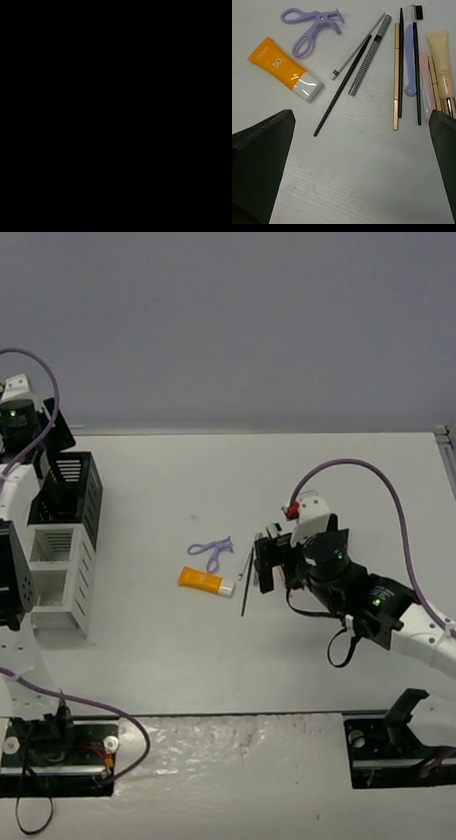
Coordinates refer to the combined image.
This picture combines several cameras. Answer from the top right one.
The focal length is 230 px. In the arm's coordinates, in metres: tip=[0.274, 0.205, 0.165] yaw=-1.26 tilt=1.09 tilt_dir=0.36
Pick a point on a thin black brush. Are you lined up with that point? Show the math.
Thin black brush: at (343, 84)
Where the gripper would land if it went straight down: (374, 126)
Offset right in the picture ≈ -0.042 m
Offset up in the picture ≈ 0.059 m
Picture right, in the arm's axes = (cos(yaw), sin(yaw)) = (cos(-1.26), sin(-1.26)) = (0.306, -0.952)
Picture up, in the arm's axes = (-sin(yaw), cos(yaw)) = (0.952, 0.306)
Move = offset right × picture right + offset up × picture up = -0.042 × (0.306, -0.952) + 0.059 × (0.952, 0.306) = (0.043, 0.058) m
New position = tip + move = (0.274, 0.205) + (0.043, 0.058) = (0.317, 0.263) m
Distance to move = √(0.043² + 0.058²) = 0.072 m
Lined up (within 0.02 m)? 0.072 ≥ 0.02, so no
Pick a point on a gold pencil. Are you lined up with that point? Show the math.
Gold pencil: at (397, 74)
Where the gripper would land if it went straight down: (374, 126)
Offset right in the picture ≈ 0.034 m
Offset up in the picture ≈ 0.069 m
Picture right, in the arm's axes = (cos(yaw), sin(yaw)) = (cos(-1.26), sin(-1.26)) = (0.306, -0.952)
Picture up, in the arm's axes = (-sin(yaw), cos(yaw)) = (0.952, 0.306)
Move = offset right × picture right + offset up × picture up = 0.034 × (0.306, -0.952) + 0.069 × (0.952, 0.306) = (0.076, -0.011) m
New position = tip + move = (0.274, 0.205) + (0.076, -0.011) = (0.350, 0.194) m
Distance to move = √(0.076² + (-0.011)²) = 0.077 m
Lined up (within 0.02 m)? 0.077 ≥ 0.02, so no
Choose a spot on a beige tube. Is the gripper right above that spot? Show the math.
Beige tube: at (442, 68)
Where the gripper would land if it went straight down: (374, 126)
Offset right in the picture ≈ 0.094 m
Offset up in the picture ≈ 0.076 m
Picture right, in the arm's axes = (cos(yaw), sin(yaw)) = (cos(-1.26), sin(-1.26)) = (0.306, -0.952)
Picture up, in the arm's axes = (-sin(yaw), cos(yaw)) = (0.952, 0.306)
Move = offset right × picture right + offset up × picture up = 0.094 × (0.306, -0.952) + 0.076 × (0.952, 0.306) = (0.101, -0.066) m
New position = tip + move = (0.274, 0.205) + (0.101, -0.066) = (0.375, 0.139) m
Distance to move = √(0.101² + (-0.066)²) = 0.121 m
Lined up (within 0.02 m)? 0.121 ≥ 0.02, so no
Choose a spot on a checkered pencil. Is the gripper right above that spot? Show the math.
Checkered pencil: at (369, 54)
Where the gripper would land if it went straight down: (374, 126)
Offset right in the picture ≈ -0.004 m
Offset up in the picture ≈ 0.099 m
Picture right, in the arm's axes = (cos(yaw), sin(yaw)) = (cos(-1.26), sin(-1.26)) = (0.306, -0.952)
Picture up, in the arm's axes = (-sin(yaw), cos(yaw)) = (0.952, 0.306)
Move = offset right × picture right + offset up × picture up = -0.004 × (0.306, -0.952) + 0.099 × (0.952, 0.306) = (0.093, 0.034) m
New position = tip + move = (0.274, 0.205) + (0.093, 0.034) = (0.367, 0.239) m
Distance to move = √(0.093² + 0.034²) = 0.099 m
Lined up (within 0.02 m)? 0.099 ≥ 0.02, so no
